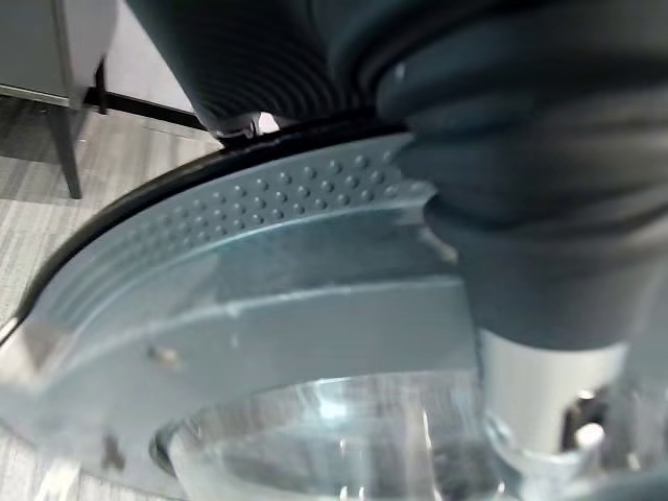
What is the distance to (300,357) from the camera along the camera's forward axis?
96 mm

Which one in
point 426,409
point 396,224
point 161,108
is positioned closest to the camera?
point 396,224

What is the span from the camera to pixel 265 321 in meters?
0.092

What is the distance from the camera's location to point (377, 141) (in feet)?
0.212

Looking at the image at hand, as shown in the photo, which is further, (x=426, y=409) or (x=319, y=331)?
(x=426, y=409)

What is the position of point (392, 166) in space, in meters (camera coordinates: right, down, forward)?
(0.011, -0.021, 0.067)

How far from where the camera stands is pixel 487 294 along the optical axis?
6.5 centimetres

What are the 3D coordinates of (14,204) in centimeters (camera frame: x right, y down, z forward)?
(-64.4, -13.0, 63.7)

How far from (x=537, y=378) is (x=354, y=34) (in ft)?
0.233

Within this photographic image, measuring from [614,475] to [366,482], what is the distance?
0.540 feet

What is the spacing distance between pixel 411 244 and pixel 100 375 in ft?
0.377

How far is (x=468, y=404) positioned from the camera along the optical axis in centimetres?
16.5

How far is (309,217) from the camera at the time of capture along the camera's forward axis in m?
0.076

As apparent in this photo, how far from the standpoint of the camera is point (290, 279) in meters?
0.085

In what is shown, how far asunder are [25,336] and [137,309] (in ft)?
0.182

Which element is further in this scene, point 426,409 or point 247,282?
point 426,409

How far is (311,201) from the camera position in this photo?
0.073m
